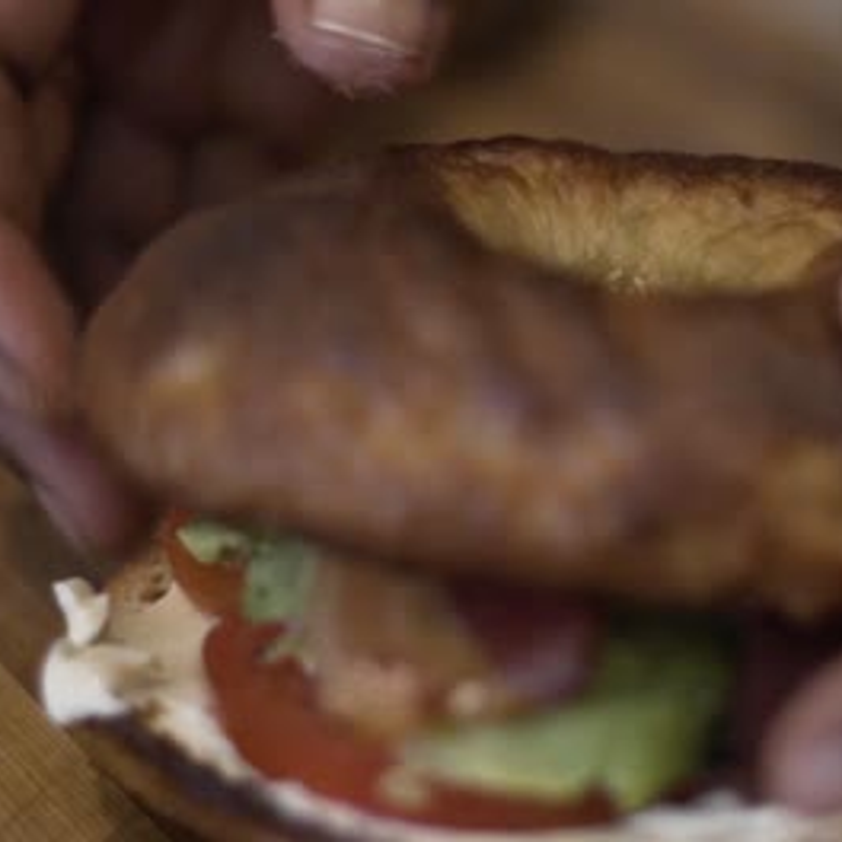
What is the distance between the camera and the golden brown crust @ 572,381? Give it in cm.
30.6 cm
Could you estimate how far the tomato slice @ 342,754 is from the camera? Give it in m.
0.328 m
